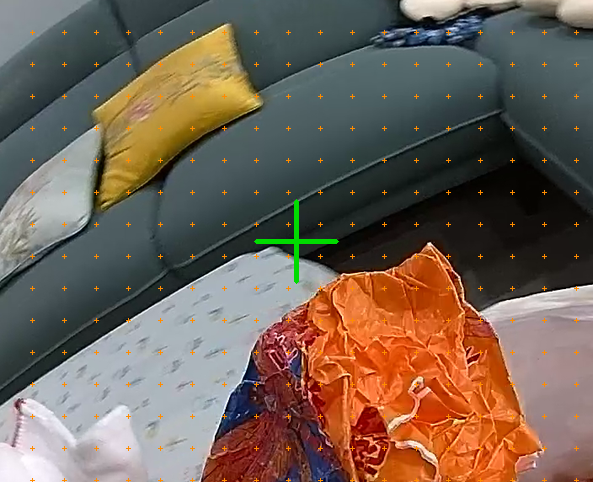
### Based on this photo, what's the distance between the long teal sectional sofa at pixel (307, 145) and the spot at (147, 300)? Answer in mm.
411

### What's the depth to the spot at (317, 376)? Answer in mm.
110

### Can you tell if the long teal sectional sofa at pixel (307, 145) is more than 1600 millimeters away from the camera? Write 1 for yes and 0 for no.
0

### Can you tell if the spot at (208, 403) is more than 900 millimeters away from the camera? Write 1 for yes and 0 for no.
0

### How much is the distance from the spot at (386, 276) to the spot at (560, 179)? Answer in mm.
708

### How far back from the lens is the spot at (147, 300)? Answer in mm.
975

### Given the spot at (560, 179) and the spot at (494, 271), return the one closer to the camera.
spot at (560, 179)

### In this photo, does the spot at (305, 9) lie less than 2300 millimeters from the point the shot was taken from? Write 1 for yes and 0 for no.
1

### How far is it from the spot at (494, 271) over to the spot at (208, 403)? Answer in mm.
772

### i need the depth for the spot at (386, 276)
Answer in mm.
134

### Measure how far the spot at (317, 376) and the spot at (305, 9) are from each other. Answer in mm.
1375

